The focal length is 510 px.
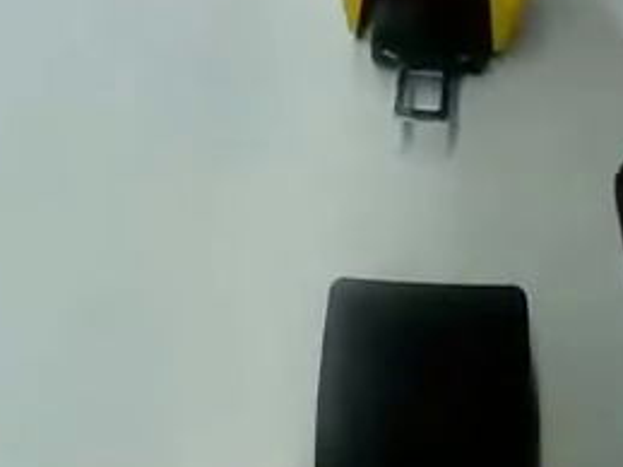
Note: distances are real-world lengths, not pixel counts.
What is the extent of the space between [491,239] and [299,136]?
8.5 centimetres

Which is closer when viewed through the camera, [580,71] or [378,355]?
[378,355]

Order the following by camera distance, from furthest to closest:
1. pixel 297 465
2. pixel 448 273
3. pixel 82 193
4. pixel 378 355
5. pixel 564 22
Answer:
pixel 564 22 → pixel 82 193 → pixel 448 273 → pixel 297 465 → pixel 378 355

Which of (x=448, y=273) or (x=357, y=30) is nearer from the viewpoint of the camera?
(x=448, y=273)

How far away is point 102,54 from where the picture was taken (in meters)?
0.263

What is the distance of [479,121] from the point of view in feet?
0.624

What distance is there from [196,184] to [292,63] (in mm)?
77

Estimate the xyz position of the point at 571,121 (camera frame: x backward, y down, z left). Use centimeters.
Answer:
(-18.4, -4.7, -10.4)

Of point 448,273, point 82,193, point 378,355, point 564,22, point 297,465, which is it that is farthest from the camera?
point 564,22

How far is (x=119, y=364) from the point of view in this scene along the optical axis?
0.154 m

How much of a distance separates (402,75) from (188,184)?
9.7cm

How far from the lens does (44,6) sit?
0.329m

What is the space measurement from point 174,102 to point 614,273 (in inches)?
7.66

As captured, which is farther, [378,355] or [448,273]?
[448,273]

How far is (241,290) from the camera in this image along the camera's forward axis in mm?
163

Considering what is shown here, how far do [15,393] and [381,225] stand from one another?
14.4 centimetres

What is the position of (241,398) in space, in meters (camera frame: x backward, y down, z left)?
(-0.142, 0.047, 0.021)

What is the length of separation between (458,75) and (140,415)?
17.8 centimetres

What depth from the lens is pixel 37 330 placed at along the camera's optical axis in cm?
16.6

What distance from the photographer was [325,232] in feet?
0.559

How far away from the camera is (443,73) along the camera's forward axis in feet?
0.660

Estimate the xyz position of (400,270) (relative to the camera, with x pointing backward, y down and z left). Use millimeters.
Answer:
(-158, 12, -28)

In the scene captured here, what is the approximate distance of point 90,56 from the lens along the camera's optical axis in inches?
10.43
